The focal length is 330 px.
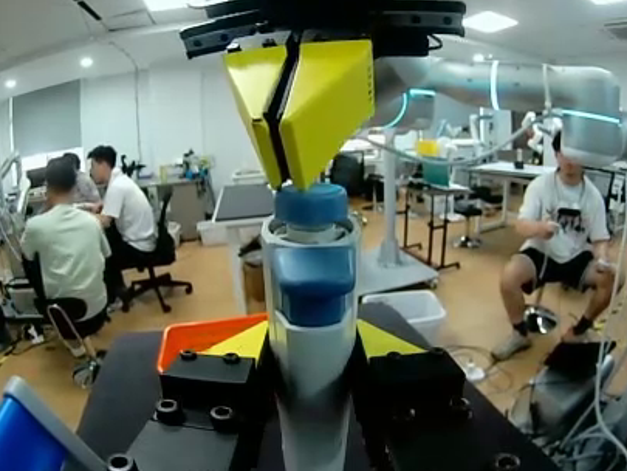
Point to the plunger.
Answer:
[310, 209]

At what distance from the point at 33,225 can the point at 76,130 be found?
14.234 feet

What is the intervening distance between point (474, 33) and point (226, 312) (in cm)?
486.6

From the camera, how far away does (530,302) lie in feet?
6.712

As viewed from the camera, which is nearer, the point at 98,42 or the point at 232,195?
the point at 232,195

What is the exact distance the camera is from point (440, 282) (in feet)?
8.258

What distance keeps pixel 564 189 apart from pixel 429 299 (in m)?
0.974

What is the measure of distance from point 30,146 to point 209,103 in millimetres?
3448

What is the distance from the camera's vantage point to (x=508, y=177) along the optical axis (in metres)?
2.902

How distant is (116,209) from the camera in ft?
6.415

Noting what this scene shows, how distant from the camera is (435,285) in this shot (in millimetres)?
2465

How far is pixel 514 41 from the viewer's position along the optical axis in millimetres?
3797

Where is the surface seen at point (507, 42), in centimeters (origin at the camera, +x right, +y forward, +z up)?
(315.7, 393.0, 299.4)

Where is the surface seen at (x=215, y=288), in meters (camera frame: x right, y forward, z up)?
(-0.801, 2.620, -0.453)

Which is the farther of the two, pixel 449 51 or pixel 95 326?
pixel 449 51

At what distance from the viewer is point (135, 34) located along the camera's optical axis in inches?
108.96

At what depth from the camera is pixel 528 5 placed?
2404mm

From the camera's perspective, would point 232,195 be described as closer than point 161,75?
Yes
